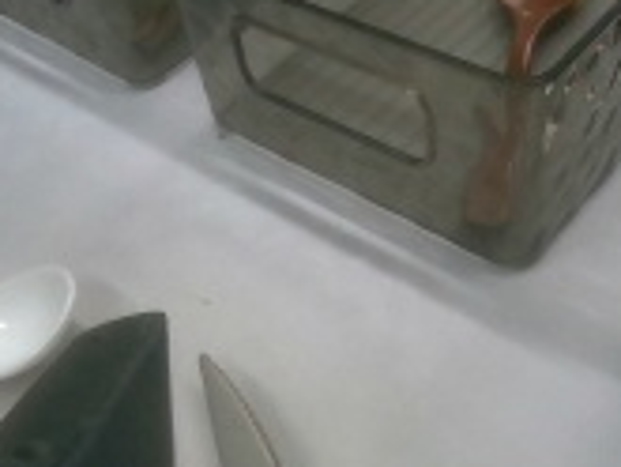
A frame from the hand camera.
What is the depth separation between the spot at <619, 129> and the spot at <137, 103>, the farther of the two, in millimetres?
89 mm

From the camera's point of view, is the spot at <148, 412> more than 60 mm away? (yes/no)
yes

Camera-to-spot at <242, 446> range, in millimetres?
222 mm

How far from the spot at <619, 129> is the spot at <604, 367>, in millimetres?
84 mm

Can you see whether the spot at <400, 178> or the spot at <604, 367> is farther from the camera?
the spot at <400, 178>

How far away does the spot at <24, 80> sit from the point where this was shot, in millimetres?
389 mm

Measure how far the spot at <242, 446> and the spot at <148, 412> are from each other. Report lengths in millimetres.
139 mm

